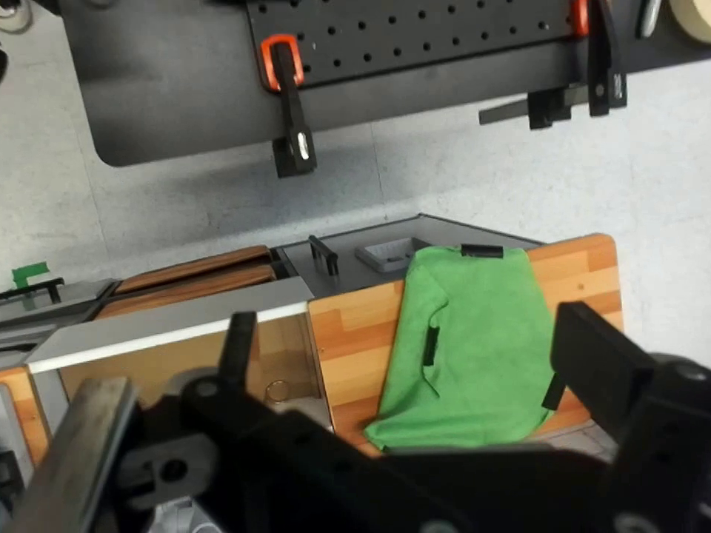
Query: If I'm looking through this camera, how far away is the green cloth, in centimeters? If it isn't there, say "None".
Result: 66.2 centimeters.
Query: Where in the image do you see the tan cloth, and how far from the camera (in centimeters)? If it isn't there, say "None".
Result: None
